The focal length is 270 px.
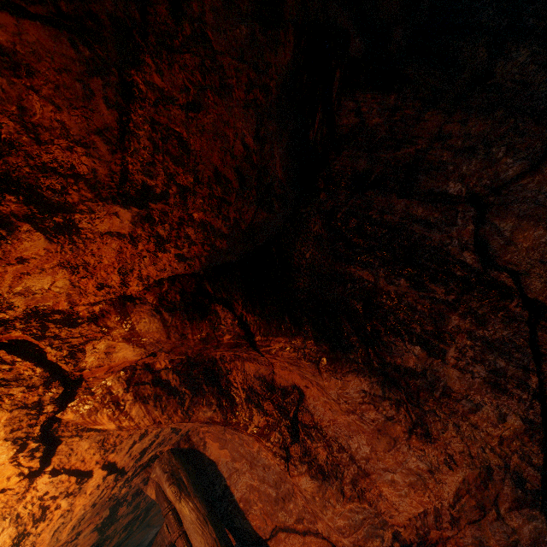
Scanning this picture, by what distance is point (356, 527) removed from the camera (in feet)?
7.53

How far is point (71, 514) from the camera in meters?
2.73

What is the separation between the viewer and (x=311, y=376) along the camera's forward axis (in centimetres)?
246

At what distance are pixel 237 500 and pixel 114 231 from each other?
3590mm

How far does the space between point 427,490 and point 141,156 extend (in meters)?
2.94

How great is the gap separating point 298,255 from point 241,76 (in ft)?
4.39

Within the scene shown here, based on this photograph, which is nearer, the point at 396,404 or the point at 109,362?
the point at 109,362

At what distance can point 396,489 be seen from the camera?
220 centimetres

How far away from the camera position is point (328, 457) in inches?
99.2

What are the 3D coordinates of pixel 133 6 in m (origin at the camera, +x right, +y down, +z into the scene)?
(-0.56, -1.08, 1.10)

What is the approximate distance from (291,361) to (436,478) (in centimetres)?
134

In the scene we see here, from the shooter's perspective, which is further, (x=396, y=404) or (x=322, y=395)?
(x=322, y=395)

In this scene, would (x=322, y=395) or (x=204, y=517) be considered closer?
(x=322, y=395)

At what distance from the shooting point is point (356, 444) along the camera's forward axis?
2420mm

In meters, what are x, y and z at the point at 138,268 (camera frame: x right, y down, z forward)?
(-0.81, -0.03, 1.66)

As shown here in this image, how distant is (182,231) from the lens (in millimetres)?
1687

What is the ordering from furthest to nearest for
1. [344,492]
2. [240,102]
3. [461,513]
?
[344,492] → [461,513] → [240,102]

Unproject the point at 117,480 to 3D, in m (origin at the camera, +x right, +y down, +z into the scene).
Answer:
(-1.77, 2.35, 3.10)

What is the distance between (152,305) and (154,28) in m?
1.42

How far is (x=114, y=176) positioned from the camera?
1361mm

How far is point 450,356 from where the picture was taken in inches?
83.9

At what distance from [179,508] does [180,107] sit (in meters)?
4.03

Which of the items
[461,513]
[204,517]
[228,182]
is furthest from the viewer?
[204,517]
